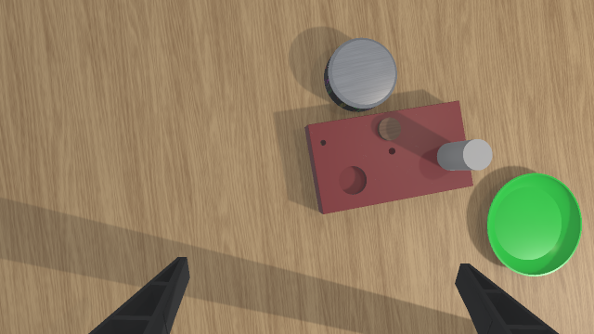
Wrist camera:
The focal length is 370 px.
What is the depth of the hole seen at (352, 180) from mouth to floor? About 9 millimetres.
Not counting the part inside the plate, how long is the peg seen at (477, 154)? About 57 millimetres.
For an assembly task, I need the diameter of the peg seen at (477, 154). About 34 millimetres.
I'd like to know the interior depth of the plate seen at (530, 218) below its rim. About 12 millimetres.
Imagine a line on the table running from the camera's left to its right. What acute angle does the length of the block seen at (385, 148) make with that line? About 10 deg.
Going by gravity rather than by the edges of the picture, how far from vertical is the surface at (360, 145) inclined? About 90 deg.
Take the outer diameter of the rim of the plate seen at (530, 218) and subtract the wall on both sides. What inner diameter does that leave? About 131 millimetres.
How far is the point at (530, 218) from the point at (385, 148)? About 229 millimetres.
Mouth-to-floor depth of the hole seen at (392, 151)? About 11 millimetres.
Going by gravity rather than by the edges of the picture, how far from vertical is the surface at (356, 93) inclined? About 90 deg.
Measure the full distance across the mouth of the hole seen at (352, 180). About 34 millimetres.
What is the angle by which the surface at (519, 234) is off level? About 0 deg.
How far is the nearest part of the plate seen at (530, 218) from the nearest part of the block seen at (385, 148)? About 39 millimetres.
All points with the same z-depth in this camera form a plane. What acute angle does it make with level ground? About 7 deg.
